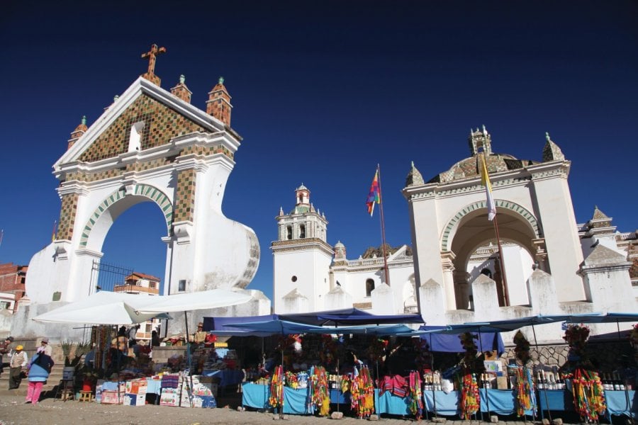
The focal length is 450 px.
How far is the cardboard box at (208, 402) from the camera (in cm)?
823.4
